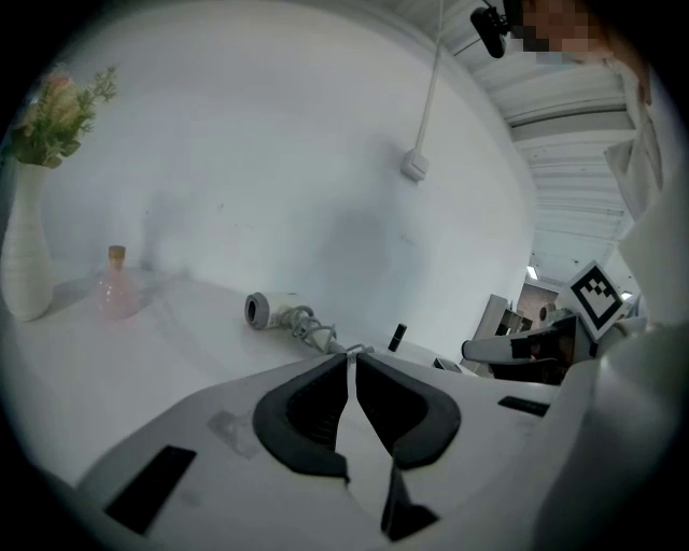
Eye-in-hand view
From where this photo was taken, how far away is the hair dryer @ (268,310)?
27.8cm
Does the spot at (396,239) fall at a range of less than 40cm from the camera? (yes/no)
no
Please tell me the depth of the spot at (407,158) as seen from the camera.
48.8cm
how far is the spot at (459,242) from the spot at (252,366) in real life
87.4cm
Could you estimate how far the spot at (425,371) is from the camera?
7.4cm
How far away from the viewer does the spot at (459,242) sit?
68.2cm
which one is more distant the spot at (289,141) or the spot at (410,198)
the spot at (410,198)
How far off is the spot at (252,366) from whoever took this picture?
19.9cm
